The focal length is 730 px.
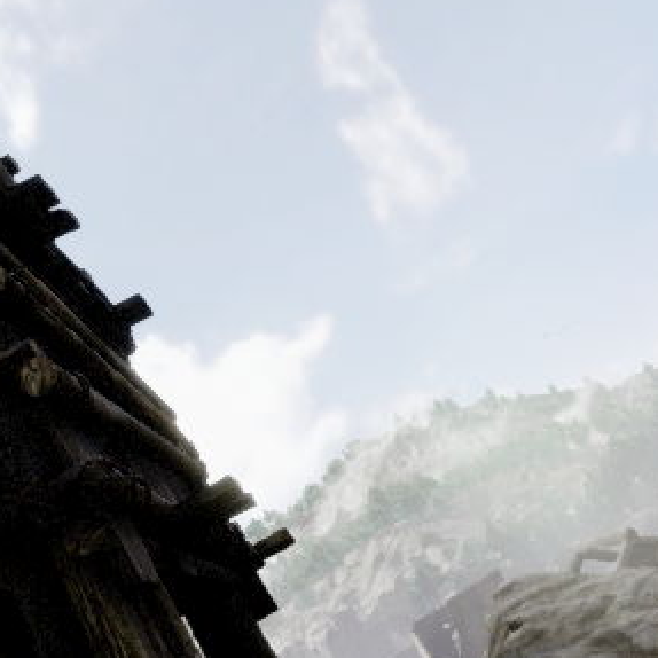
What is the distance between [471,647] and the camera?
42185 millimetres

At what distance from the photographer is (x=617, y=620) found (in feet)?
18.6

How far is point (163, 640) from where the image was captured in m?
4.03

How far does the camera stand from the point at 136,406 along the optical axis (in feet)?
21.6

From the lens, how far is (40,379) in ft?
13.5

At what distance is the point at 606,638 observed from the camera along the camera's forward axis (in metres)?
5.31

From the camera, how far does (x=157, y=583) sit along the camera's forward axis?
12.8 ft

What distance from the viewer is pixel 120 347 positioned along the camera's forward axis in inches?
323
